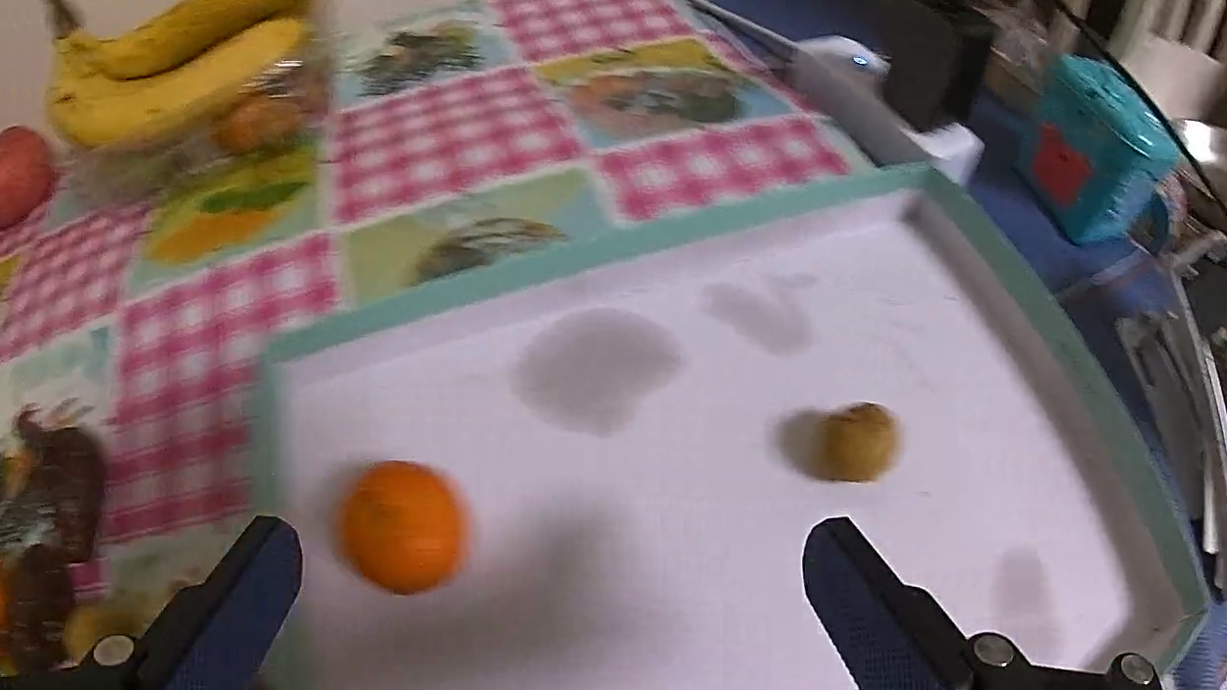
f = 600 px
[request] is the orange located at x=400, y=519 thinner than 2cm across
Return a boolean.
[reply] False
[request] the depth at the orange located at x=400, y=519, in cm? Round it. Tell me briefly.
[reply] The depth is 15cm.
